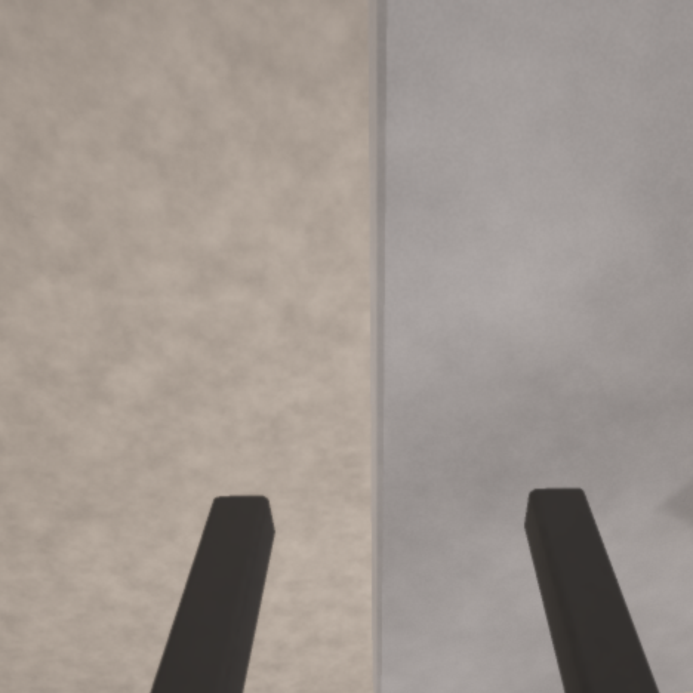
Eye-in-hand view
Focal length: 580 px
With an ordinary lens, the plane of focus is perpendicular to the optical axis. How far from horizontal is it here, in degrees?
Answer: Roughly 30 deg.
